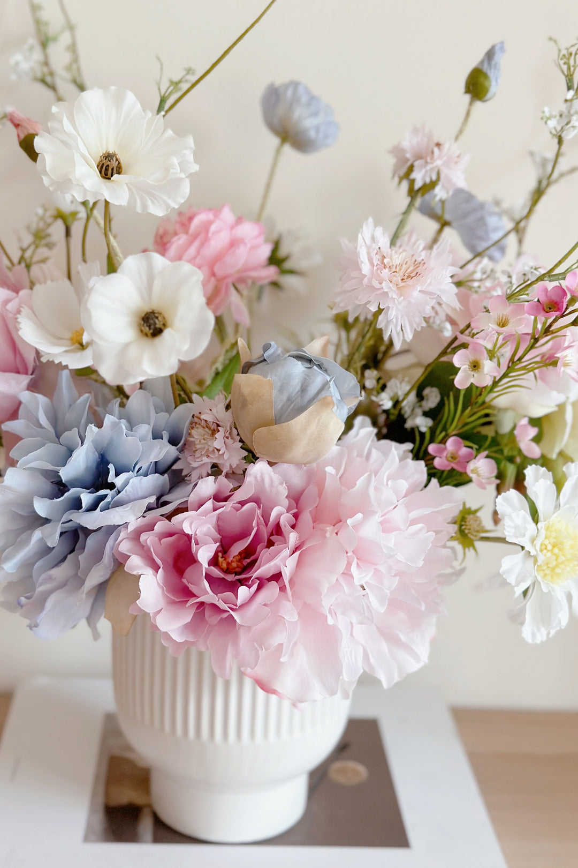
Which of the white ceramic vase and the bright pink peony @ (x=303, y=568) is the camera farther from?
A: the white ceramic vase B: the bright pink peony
A
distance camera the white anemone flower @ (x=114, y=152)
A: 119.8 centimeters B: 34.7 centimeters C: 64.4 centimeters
C
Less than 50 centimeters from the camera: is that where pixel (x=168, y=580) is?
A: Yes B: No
B
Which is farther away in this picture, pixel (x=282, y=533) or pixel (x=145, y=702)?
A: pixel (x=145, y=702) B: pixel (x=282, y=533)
A
